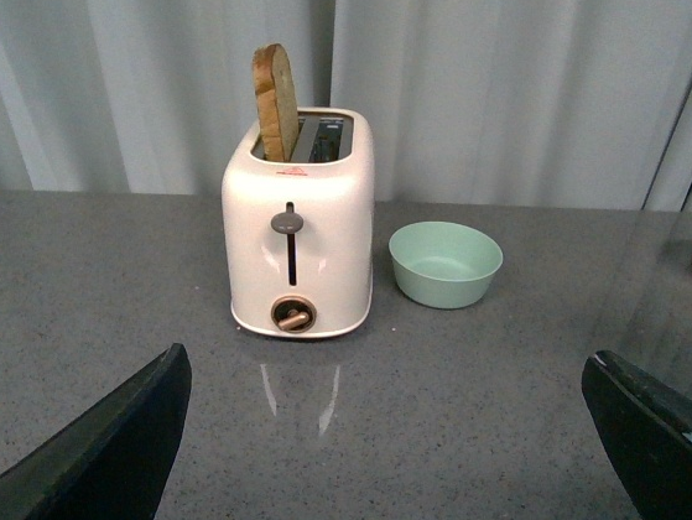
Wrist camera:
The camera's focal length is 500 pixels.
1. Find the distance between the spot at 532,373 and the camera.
17.3 in
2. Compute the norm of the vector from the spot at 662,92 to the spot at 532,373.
17.8 in
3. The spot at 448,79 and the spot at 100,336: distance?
20.0 in
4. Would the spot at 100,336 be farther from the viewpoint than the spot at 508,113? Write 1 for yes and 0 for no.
0
